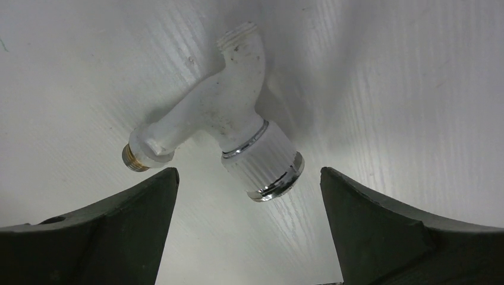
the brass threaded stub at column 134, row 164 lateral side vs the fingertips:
left
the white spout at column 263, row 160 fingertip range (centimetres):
2.5
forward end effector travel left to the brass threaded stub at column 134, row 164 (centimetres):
0.5
